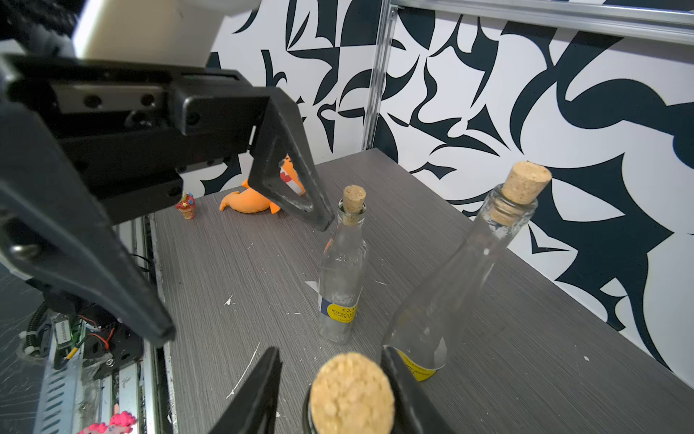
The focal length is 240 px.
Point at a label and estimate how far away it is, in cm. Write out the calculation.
Position in the image: (343, 314)
Endpoints: (319, 307), (355, 314)
Size in the image = sqrt((355 - 319)**2 + (314 - 307)**2) = 37 px
Real size ~ 4.9 cm
Depth = focal length * real size / size in the image = 240 * 4.9 / 37 = 31.8 cm
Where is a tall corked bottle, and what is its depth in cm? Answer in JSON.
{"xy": [432, 315], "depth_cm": 23.4}
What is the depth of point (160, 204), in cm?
14.2
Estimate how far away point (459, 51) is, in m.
0.564
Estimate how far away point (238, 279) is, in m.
0.474
